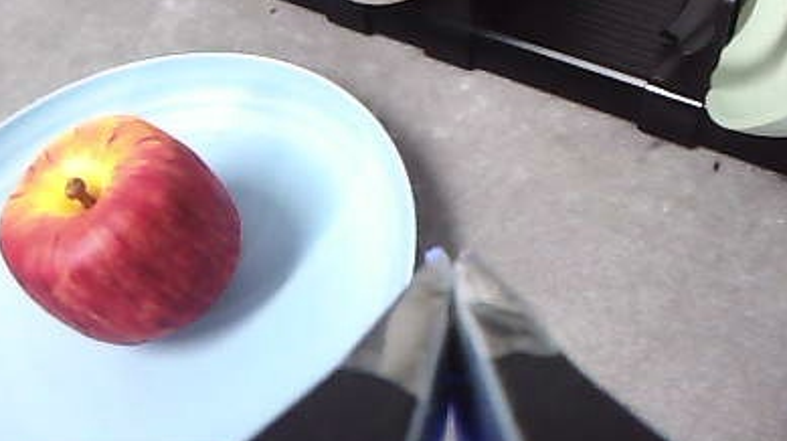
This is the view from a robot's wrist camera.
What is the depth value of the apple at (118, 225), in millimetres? The apple at (118, 225) lies at roughly 279 mm from the camera.
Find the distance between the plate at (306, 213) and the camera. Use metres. The depth of the plate at (306, 213) is 0.356 m.
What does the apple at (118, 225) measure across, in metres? The width across the apple at (118, 225) works out to 0.075 m.
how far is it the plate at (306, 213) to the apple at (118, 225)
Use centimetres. The vector from the plate at (306, 213) to the apple at (118, 225) has a length of 8.9 cm.
